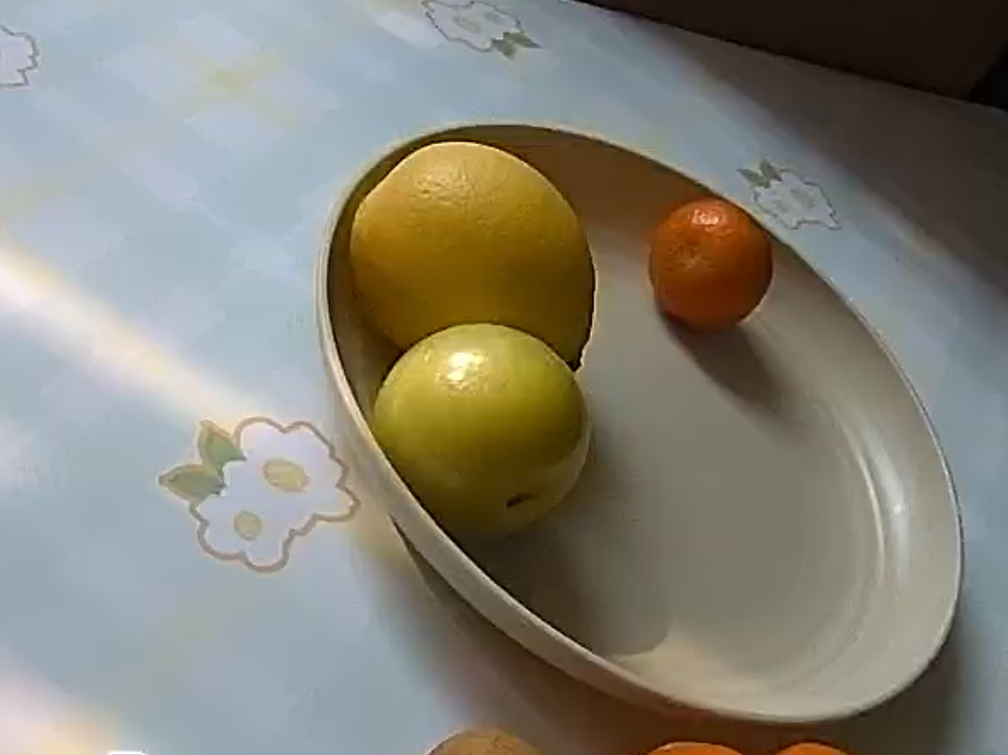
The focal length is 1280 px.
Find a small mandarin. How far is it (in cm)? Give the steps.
Location: (711, 261)
Opposite edges: (677, 325), (737, 206)
Span in the image = sqrt((737 - 677)^2 + (325 - 206)^2) = 133 px
True span: about 4.1 cm
Distance = focal length * true span / span in the image = 1280 * 4.1 / 133 = 39.5 cm
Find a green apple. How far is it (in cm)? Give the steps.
Location: (483, 427)
Opposite edges: (411, 346), (559, 506)
Span in the image = sqrt((559 - 411)^2 + (506 - 346)^2) = 218 px
True span: about 4.7 cm
Distance = focal length * true span / span in the image = 1280 * 4.7 / 218 = 27.6 cm
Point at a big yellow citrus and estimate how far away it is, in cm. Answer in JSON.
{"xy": [471, 243], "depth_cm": 29.3}
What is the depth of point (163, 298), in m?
0.313
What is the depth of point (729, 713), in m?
0.267
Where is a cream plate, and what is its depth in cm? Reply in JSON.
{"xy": [796, 594], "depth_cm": 33.3}
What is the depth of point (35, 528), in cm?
26.1
